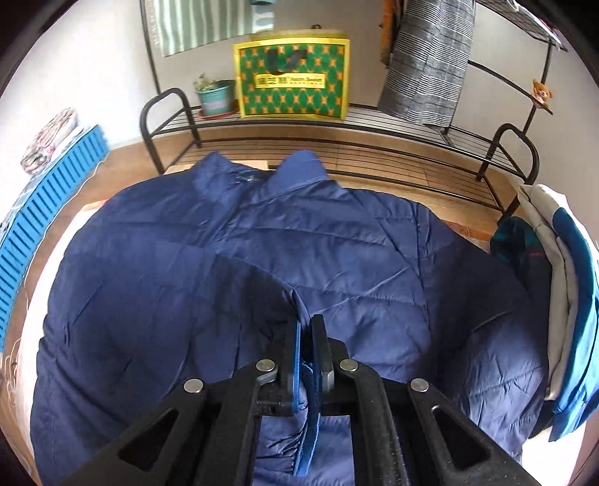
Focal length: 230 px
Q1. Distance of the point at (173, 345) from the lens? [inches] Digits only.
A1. 6.6

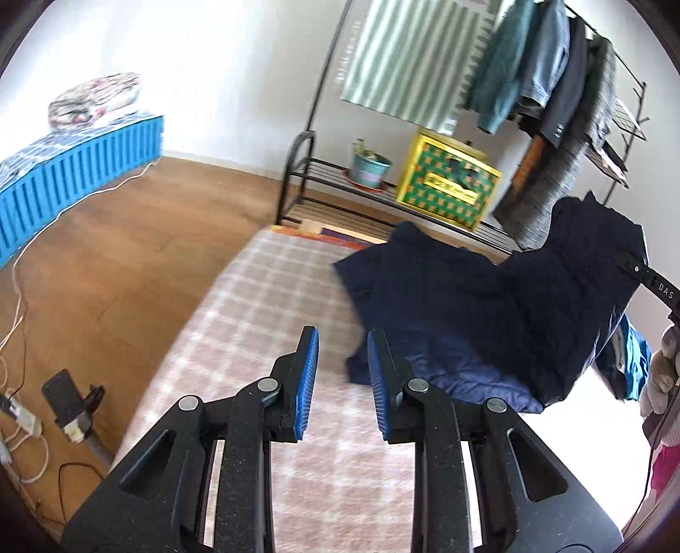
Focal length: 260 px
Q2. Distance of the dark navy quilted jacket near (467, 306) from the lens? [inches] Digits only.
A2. 14.6

